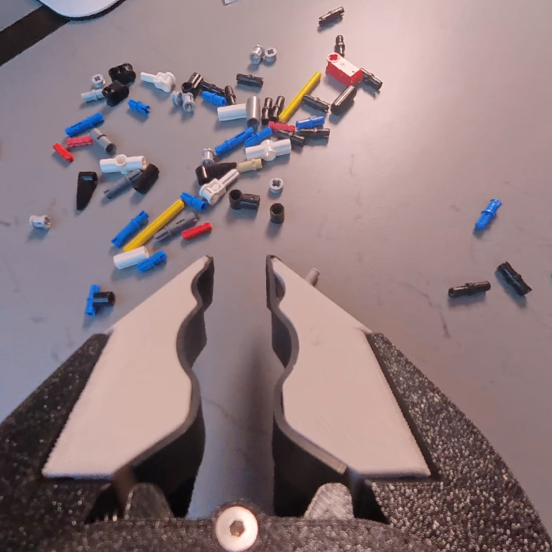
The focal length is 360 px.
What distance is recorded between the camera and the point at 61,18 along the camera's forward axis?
0.851ft

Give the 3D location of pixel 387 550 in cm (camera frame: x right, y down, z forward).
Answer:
(1.5, 3.8, 4.9)

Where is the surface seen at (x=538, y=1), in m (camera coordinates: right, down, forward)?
(0.152, -0.159, 0.239)

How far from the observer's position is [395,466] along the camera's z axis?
0.211ft

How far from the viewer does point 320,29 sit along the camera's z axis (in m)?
0.241

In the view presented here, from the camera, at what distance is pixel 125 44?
245 millimetres

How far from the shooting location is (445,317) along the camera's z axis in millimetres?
165

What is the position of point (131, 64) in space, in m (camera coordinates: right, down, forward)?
(-0.095, -0.136, 0.238)

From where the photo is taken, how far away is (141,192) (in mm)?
195

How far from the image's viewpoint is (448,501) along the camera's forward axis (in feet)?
0.195

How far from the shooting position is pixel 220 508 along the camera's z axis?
0.444 feet

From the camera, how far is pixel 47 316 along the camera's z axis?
0.560 ft
